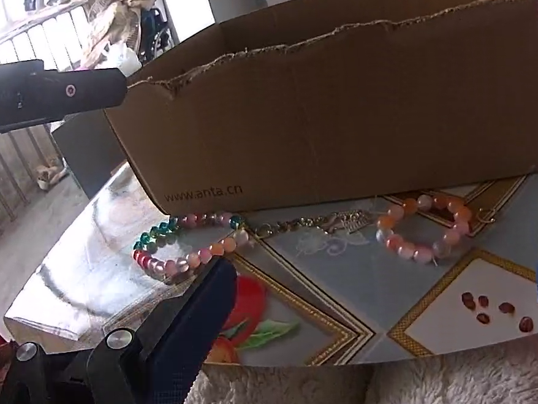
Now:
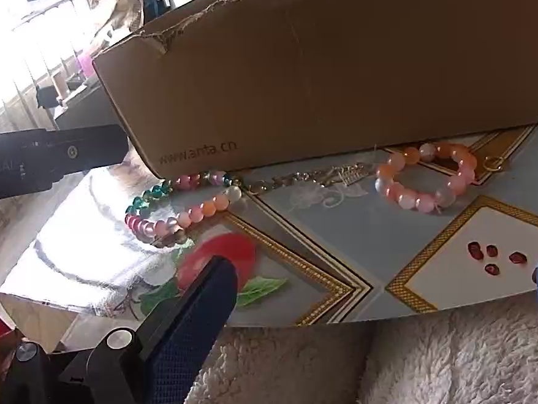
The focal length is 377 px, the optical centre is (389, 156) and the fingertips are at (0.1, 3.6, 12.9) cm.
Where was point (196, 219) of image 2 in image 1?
[205, 260]
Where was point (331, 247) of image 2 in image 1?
[336, 293]
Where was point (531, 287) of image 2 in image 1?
[517, 334]
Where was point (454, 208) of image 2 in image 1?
[450, 259]
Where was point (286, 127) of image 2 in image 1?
[291, 176]
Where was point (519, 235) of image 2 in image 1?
[509, 286]
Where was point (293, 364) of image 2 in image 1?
[296, 396]
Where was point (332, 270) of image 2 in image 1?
[337, 316]
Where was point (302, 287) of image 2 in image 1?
[309, 330]
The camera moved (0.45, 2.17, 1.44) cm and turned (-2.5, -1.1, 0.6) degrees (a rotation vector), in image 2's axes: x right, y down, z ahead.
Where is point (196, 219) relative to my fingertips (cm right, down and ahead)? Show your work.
In image 1: (205, 260)
Lens distortion: too large to triangulate
Depth by eye ≈ 21.8 cm
Right of the camera ≈ -12.5 cm
Down from the camera ≈ 4.1 cm
From the fingertips = (right, down, depth) - fingertips = (-12.5, 4.1, 21.8) - (0.1, 3.6, 12.9) = (-12.6, 0.5, 8.9) cm
Is that point where the fingertips would close? no
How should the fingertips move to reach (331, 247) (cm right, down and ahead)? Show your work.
In image 1: (336, 293)
Lens distortion: too large to triangulate
Depth by eye ≈ 19.3 cm
Right of the camera ≈ -3.1 cm
Down from the camera ≈ 4.8 cm
From the fingertips = (right, down, depth) - fingertips = (-3.1, 4.8, 19.3) - (0.1, 3.6, 12.9) = (-3.2, 1.2, 6.4) cm
Is that point where the fingertips would close? no
